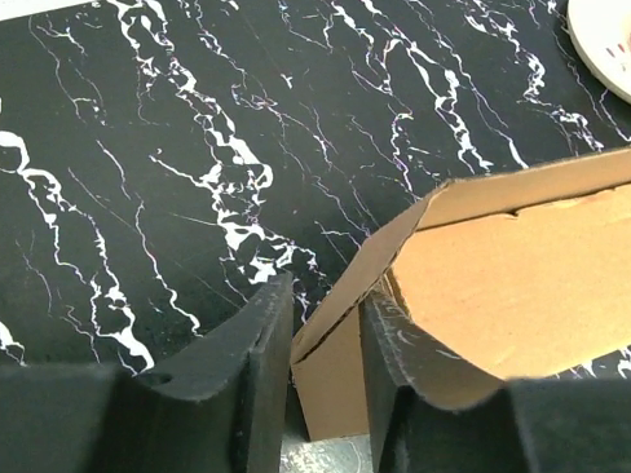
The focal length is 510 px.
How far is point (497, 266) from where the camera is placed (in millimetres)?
194

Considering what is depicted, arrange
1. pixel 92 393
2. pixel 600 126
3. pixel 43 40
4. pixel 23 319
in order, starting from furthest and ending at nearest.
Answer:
pixel 600 126 > pixel 43 40 > pixel 23 319 > pixel 92 393

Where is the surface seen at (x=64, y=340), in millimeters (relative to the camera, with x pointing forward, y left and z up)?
(311, 153, -63)

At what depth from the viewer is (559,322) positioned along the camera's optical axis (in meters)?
0.19

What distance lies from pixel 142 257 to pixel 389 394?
0.959ft

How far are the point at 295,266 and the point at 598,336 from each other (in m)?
0.21

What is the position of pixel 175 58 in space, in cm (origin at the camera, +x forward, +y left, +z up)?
(41.3, 11.4, 14.6)

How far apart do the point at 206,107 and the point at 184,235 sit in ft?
0.36

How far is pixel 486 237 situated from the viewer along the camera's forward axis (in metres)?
0.20

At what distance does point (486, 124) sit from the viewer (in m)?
0.46

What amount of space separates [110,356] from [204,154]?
0.16 meters

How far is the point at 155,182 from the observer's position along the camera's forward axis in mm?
365

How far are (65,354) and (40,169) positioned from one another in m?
0.13

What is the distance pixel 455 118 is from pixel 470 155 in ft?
0.13

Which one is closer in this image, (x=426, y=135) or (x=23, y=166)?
(x=23, y=166)

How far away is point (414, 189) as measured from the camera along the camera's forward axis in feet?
1.35

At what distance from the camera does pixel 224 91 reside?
1.345 ft

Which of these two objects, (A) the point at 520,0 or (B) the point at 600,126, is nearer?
(B) the point at 600,126

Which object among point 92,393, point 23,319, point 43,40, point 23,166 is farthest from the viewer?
point 43,40

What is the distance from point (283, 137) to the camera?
404 mm

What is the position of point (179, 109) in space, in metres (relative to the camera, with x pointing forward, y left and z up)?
(0.394, 0.106, 0.099)

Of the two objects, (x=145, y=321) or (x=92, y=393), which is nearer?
(x=92, y=393)

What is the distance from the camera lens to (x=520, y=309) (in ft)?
0.61
